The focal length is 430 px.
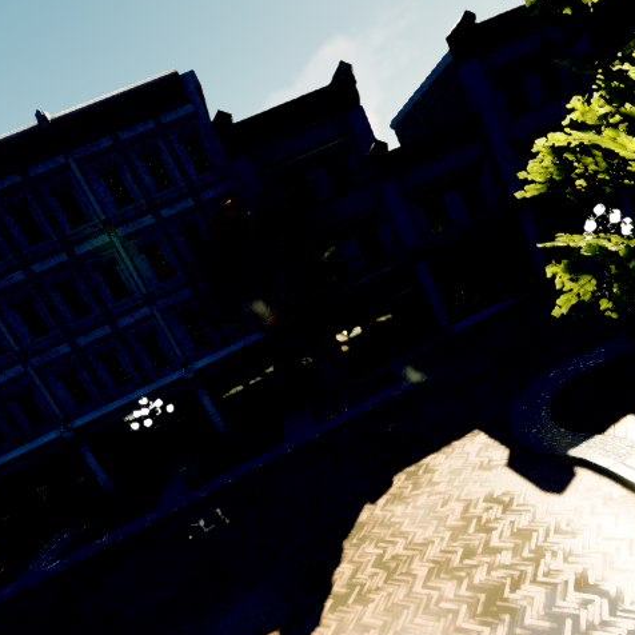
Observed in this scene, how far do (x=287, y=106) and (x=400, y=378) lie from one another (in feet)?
36.2

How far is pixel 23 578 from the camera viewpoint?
14.5 metres

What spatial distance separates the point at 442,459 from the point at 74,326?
1447 cm

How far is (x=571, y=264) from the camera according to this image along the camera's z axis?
6.29 metres

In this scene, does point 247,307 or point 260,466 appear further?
point 247,307

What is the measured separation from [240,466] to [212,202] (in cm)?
1006

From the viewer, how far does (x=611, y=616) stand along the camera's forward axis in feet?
16.1

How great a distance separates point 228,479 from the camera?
14435mm

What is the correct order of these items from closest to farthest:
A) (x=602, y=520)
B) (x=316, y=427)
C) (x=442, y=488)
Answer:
(x=602, y=520) → (x=442, y=488) → (x=316, y=427)

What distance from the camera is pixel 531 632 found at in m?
5.18

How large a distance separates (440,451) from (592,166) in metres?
7.15

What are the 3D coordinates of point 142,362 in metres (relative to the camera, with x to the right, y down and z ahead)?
(-6.91, 1.84, 17.46)

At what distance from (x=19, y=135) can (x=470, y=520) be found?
18181mm

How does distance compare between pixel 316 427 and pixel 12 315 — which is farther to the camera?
pixel 12 315

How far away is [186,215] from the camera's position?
17.2 m

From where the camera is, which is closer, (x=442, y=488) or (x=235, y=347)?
(x=442, y=488)

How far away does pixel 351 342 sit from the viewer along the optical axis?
18.1 metres

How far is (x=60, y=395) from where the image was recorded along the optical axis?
1716 cm

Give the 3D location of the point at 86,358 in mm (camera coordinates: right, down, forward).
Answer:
(-8801, 1630, 17010)

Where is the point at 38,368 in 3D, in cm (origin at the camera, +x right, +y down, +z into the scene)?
(-1045, 201, 1681)

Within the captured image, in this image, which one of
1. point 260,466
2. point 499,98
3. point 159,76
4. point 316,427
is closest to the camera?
point 260,466

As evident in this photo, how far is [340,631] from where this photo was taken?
664 cm

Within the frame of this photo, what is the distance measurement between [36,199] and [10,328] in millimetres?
4824
